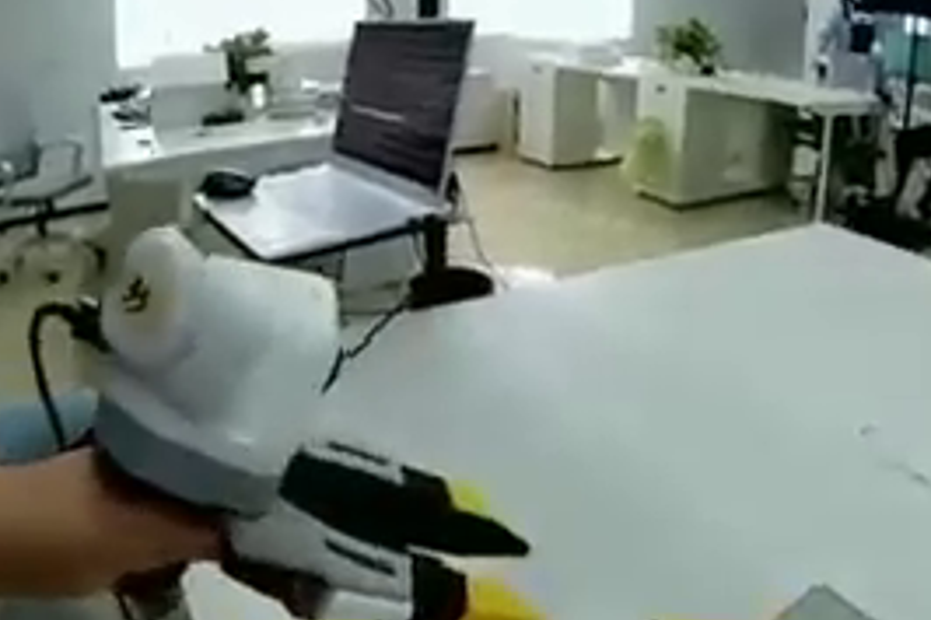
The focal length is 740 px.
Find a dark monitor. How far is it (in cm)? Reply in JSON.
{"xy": [407, 64], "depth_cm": 100.7}
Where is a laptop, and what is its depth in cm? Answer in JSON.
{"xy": [383, 180], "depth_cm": 105.8}
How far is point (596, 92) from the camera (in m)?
4.946
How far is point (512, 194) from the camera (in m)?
4.458
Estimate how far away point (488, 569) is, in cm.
49.9
